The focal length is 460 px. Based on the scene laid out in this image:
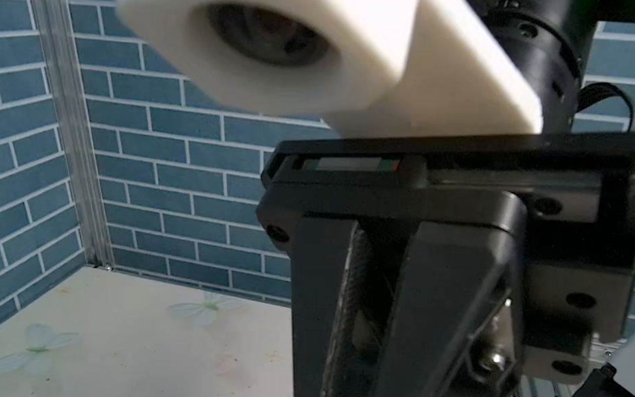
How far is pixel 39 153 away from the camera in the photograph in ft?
2.391

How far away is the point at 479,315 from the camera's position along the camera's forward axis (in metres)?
0.092

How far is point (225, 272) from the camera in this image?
81.1cm

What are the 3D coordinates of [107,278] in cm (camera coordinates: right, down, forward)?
(-35.9, 13.1, 75.9)

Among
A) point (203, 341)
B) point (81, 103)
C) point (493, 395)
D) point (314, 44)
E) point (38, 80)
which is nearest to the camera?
point (314, 44)

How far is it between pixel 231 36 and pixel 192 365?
0.574 m

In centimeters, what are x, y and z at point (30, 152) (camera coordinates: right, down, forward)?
(-43.7, -5.9, 71.1)

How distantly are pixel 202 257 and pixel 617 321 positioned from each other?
76.5 cm

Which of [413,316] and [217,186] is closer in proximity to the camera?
[413,316]

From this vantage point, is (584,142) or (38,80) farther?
(38,80)

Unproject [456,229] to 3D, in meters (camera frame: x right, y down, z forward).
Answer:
(0.028, 0.007, 0.094)

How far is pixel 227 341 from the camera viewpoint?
62.4 centimetres

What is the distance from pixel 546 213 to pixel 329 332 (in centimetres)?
5.2

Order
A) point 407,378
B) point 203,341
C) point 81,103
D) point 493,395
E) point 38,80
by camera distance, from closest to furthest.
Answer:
point 407,378 → point 493,395 → point 203,341 → point 38,80 → point 81,103

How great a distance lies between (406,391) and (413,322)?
13mm

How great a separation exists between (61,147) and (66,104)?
0.213ft

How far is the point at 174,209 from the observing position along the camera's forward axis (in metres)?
0.798

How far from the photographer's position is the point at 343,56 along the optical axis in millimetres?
63

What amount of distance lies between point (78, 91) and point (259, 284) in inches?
16.10

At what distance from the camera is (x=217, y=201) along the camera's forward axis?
77.2 centimetres

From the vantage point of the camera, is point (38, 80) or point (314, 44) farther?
point (38, 80)

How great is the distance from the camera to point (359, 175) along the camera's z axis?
113 mm

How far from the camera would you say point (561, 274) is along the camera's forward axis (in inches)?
4.05
